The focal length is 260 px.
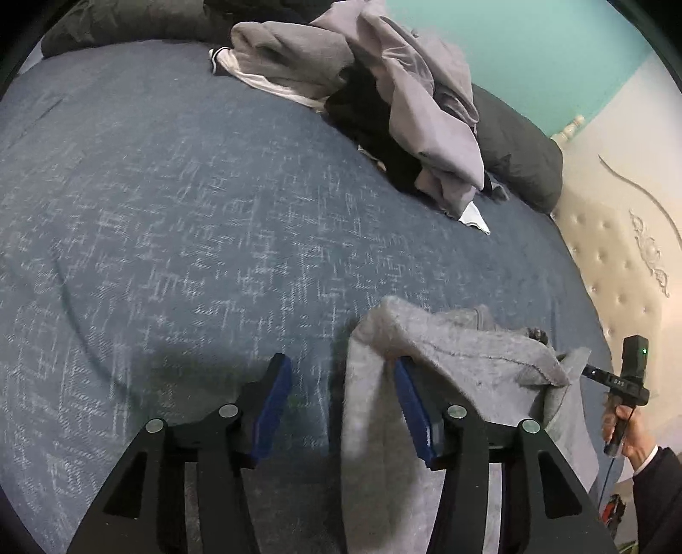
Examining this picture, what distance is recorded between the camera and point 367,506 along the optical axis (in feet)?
0.309

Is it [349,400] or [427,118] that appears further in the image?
[427,118]

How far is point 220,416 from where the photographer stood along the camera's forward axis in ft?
0.229

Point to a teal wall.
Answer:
(533, 51)

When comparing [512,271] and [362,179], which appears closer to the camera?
[362,179]

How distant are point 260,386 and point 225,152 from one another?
186 mm

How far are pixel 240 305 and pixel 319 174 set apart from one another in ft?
0.488

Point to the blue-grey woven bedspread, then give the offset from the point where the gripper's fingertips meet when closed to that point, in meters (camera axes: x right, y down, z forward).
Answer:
[179,222], offset (-0.098, -0.077, 0.002)

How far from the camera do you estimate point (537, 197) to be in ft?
2.358

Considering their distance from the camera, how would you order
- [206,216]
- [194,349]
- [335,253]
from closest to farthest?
[194,349] < [206,216] < [335,253]

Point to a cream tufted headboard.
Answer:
[610, 264]

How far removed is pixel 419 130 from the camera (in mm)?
219

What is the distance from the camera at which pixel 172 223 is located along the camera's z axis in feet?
0.428

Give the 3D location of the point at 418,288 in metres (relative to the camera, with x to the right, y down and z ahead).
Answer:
(0.063, -0.003, 0.211)

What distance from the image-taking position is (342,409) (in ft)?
0.430

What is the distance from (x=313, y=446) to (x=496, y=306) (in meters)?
0.258

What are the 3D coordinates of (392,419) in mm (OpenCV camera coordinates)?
(25, 63, 118)

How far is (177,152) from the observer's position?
15.4 cm

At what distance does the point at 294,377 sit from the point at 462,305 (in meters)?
0.175

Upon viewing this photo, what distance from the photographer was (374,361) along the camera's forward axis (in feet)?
0.433
